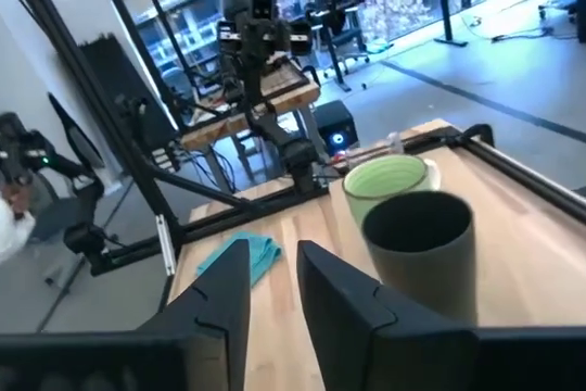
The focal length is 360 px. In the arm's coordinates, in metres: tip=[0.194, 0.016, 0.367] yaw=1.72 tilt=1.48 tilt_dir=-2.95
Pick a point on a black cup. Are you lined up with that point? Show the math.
Black cup: pixel (418, 255)
Going straight down, the gripper lands: below the picture
Offset right in the picture ≈ 0.065 m
Offset up in the picture ≈ 0.099 m
Picture right, in the arm's axes = (cos(yaw), sin(yaw)) = (cos(1.72), sin(1.72)) = (-0.149, 0.989)
Picture up, in the arm's axes = (-sin(yaw), cos(yaw)) = (-0.989, -0.149)
Move = offset right × picture right + offset up × picture up = 0.065 × (-0.149, 0.989) + 0.099 × (-0.989, -0.149) = (-0.108, 0.050) m
New position = tip + move = (0.194, 0.016) + (-0.108, 0.050) = (0.086, 0.066) m
Length of the move = √((-0.108)² + 0.050²) = 0.119 m
Lined up (within 0.02 m)? 0.119 ≥ 0.02, so no
